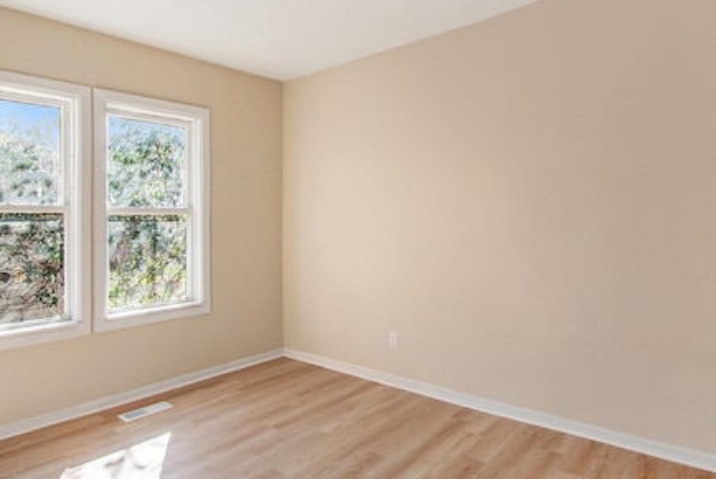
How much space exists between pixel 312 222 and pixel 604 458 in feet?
9.39

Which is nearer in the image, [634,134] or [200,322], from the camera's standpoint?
[634,134]

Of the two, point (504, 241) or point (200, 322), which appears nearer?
point (504, 241)

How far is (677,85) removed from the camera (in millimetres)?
2657

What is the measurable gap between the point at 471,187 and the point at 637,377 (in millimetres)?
1527

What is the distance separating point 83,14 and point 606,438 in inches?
166

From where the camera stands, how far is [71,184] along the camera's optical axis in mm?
3273

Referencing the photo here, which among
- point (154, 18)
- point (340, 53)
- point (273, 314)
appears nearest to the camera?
point (154, 18)

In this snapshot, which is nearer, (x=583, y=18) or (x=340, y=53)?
(x=583, y=18)

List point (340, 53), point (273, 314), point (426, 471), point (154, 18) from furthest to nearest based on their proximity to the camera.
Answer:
point (273, 314)
point (340, 53)
point (154, 18)
point (426, 471)

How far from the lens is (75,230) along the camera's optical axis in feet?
10.8

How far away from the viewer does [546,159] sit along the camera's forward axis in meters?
3.12

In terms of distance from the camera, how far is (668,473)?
2610 millimetres

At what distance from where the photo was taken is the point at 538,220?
3.17m

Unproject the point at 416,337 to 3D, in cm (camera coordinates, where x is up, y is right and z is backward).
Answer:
(-76, 45, -380)

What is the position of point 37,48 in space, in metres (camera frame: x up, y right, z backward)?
(1.25, -2.11, -3.02)

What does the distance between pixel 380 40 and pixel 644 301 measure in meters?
2.53

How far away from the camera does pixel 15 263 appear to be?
9.99 ft

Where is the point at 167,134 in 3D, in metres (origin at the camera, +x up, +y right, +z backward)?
(0.87, -1.59, -3.89)

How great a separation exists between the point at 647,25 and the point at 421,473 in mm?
2743

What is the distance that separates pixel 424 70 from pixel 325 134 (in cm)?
112

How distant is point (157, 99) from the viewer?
3.69 meters

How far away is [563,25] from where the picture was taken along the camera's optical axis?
302cm
